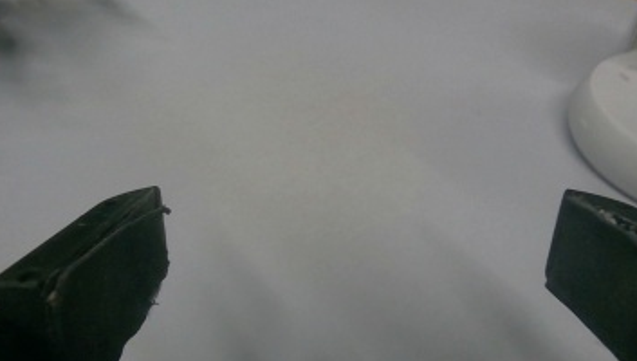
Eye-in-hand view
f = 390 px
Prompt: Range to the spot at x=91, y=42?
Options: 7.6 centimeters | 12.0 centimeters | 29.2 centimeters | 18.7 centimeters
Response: 29.2 centimeters

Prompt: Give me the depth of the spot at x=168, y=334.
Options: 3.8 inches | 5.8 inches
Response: 5.8 inches

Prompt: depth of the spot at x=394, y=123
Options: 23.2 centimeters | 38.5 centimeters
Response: 23.2 centimeters

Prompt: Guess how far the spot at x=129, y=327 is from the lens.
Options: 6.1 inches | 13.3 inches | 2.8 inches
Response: 2.8 inches

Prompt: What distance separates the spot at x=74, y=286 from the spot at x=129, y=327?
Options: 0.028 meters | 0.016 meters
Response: 0.016 meters

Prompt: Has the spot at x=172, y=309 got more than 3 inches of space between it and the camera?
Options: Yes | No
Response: Yes

